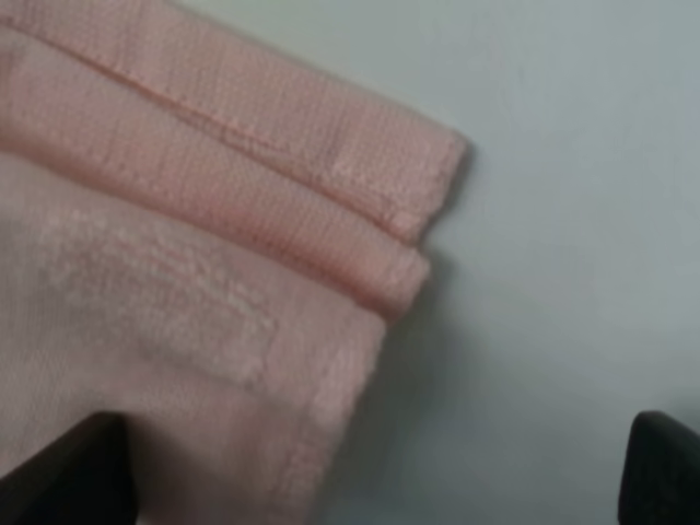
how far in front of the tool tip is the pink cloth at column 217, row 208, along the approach 1.2 cm
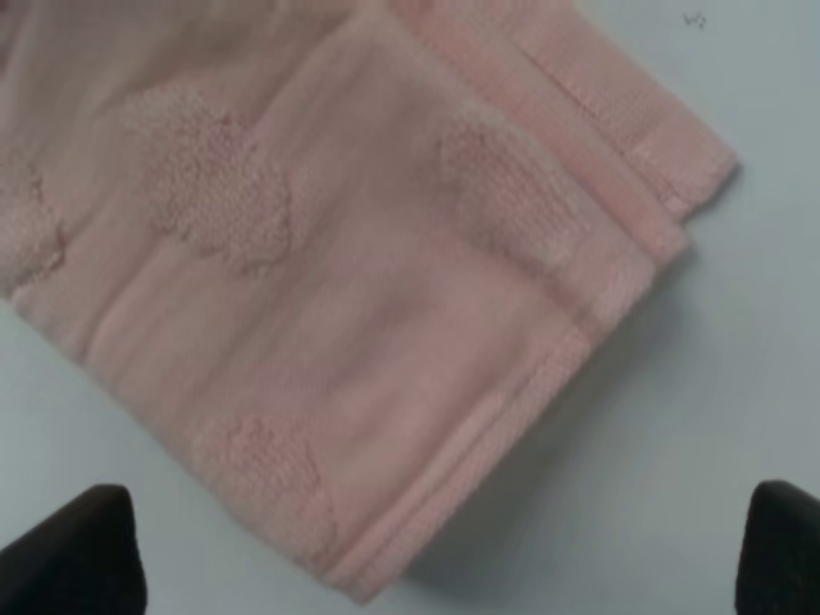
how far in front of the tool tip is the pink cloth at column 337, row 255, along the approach 6.6 cm
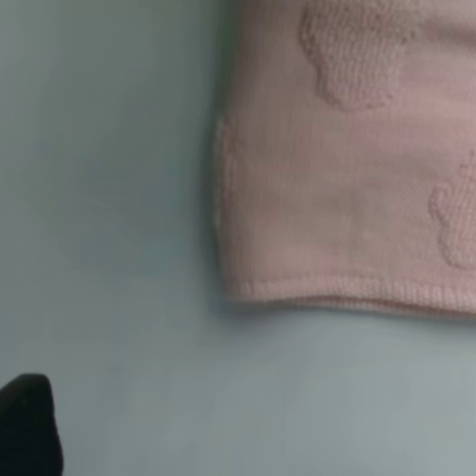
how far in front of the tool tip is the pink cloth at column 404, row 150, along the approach 7.1 cm
